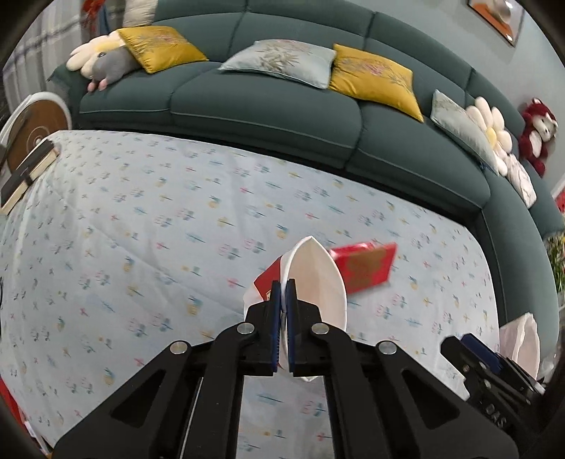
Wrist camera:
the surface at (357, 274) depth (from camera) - 8.7 inches
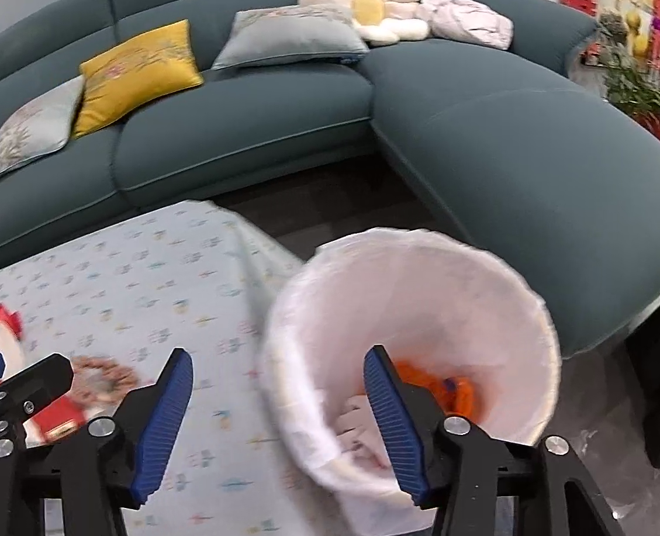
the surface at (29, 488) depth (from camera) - 2.0 inches
